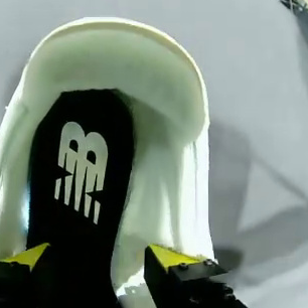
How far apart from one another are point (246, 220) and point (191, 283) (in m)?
0.16

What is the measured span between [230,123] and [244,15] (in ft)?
0.46

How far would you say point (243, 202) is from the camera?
198mm

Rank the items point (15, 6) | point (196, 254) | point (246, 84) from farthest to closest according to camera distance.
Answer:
point (246, 84), point (15, 6), point (196, 254)

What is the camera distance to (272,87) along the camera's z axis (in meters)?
0.21

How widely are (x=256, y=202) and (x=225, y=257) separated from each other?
0.211 ft

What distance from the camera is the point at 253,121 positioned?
19.7cm

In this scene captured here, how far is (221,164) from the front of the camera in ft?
0.61

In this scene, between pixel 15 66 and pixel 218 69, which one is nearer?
pixel 15 66

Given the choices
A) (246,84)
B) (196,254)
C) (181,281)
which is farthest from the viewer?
(246,84)

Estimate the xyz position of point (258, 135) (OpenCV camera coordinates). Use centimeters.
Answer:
(10.8, -2.0, 20.0)

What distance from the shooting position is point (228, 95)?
0.19 m

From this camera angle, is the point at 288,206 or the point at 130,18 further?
the point at 288,206

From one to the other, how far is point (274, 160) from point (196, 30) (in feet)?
0.50

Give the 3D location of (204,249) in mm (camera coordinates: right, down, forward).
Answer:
(25, 42, 89)

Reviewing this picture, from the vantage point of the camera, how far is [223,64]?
185mm

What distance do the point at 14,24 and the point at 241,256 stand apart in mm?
317

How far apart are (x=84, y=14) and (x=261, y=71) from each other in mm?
184

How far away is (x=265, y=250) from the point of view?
216 millimetres

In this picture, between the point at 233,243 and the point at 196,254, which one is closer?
the point at 196,254

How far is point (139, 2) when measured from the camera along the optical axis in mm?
160

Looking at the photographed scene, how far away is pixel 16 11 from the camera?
12.8 cm

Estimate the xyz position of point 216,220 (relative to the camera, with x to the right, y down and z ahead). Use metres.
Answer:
(0.062, 0.061, 0.189)
